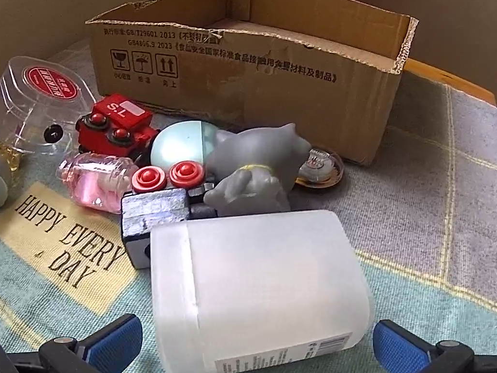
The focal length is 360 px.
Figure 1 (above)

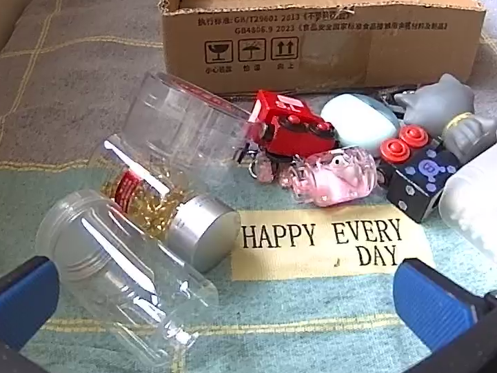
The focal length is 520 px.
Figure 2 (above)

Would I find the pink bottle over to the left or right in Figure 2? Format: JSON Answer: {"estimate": "right"}
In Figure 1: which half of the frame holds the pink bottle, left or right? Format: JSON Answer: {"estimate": "left"}
